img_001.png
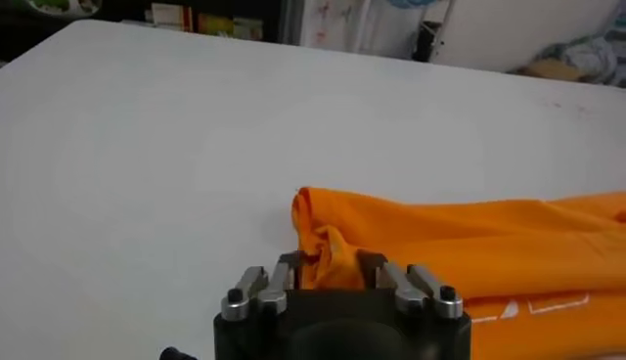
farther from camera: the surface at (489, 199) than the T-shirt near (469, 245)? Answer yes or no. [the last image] Yes
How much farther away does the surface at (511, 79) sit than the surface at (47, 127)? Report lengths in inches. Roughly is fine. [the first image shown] 15
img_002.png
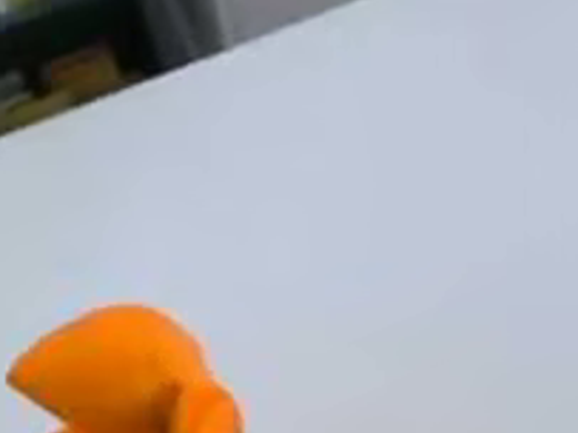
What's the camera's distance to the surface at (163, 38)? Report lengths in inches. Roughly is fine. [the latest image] 74
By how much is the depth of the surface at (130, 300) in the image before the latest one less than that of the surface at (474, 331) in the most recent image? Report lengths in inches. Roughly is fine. 9
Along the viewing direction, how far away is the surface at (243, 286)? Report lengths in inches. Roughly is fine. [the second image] 19
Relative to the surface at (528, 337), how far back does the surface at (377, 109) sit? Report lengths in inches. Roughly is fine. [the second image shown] 6
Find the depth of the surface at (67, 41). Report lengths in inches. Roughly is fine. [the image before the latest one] 18
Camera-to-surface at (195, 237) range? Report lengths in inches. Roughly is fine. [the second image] 20
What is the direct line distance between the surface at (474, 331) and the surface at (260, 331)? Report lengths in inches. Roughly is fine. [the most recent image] 4
